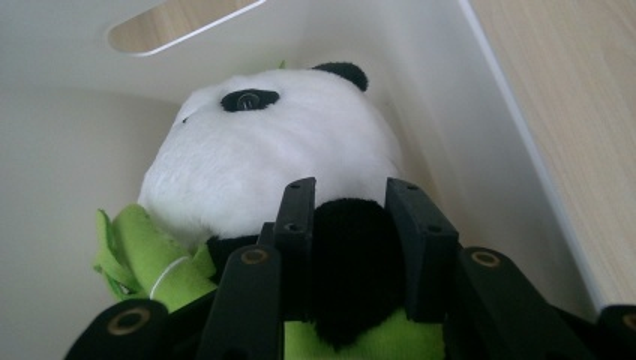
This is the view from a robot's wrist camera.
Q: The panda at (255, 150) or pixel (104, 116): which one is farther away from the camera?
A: Pixel (104, 116), I'd say.
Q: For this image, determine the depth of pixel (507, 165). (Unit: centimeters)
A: It's roughly 21.8 cm from the lens.
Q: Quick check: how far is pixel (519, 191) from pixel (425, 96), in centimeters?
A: They're about 8.9 cm apart.
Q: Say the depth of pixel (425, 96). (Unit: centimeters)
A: The depth is 23.0 cm.
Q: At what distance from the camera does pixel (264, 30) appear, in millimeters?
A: 255 mm or so.
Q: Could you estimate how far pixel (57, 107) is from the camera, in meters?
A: Pixel (57, 107) sits about 0.287 m away.
